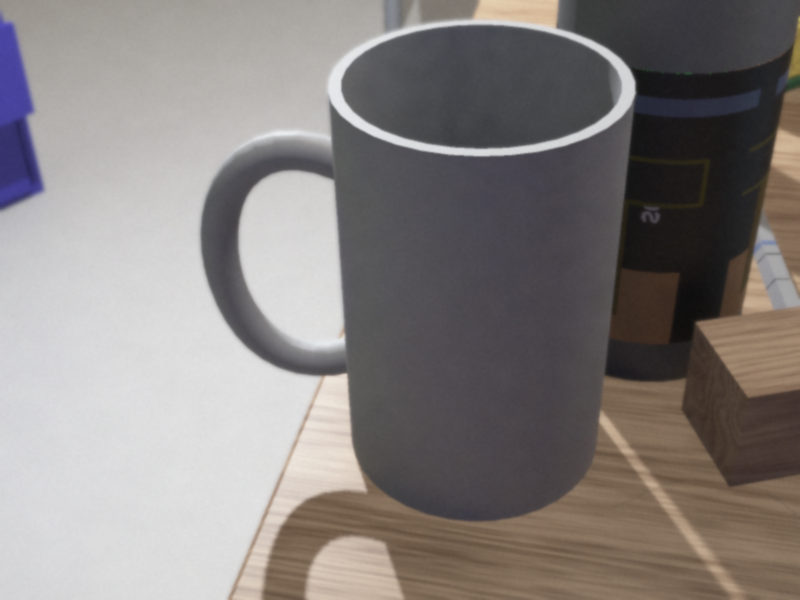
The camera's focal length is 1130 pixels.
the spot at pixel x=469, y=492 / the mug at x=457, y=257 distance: 0.07 m
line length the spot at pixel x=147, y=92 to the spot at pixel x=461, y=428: 2.03 m
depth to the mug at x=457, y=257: 0.25 m
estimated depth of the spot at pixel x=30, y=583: 1.24 m
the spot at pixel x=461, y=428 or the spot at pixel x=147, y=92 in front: The spot at pixel x=461, y=428
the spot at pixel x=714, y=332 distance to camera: 0.31 m
